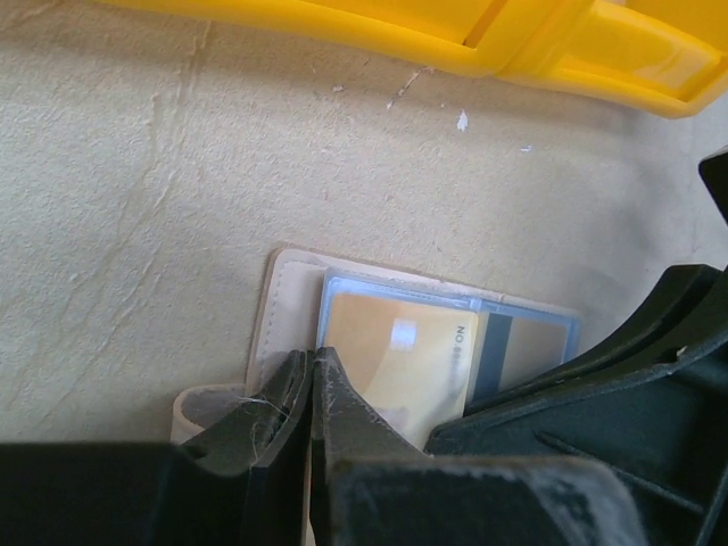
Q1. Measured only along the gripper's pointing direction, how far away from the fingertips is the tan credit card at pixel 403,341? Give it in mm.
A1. Approx. 17 millimeters

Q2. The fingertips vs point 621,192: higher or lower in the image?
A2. Lower

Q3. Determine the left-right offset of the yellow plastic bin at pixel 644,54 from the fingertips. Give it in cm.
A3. Right 10.7 centimeters

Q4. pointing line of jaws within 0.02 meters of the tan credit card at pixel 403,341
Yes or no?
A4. No

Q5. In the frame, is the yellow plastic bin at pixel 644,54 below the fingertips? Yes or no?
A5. No

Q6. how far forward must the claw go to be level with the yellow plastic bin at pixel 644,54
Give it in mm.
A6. Approx. 77 millimeters

